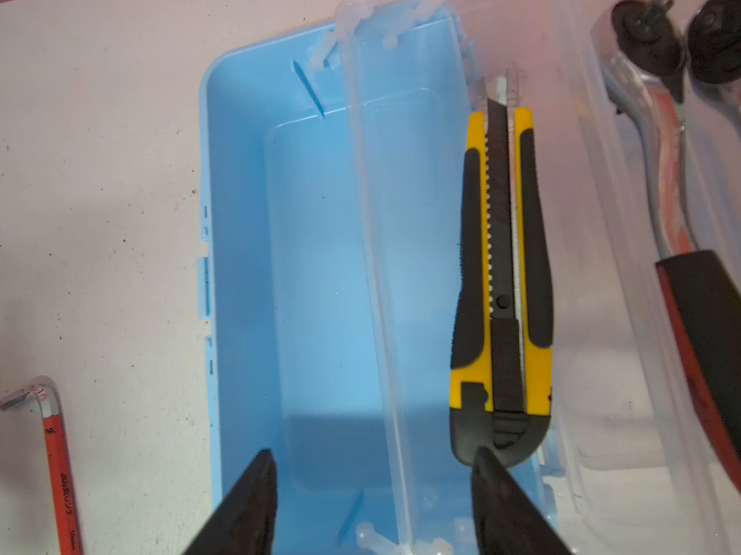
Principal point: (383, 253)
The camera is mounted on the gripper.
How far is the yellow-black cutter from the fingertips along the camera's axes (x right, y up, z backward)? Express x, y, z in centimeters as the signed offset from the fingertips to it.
(5.5, 4.1, -5.7)
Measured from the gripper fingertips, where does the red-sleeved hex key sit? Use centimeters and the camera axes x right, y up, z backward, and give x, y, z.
(-23.4, -10.6, -18.5)
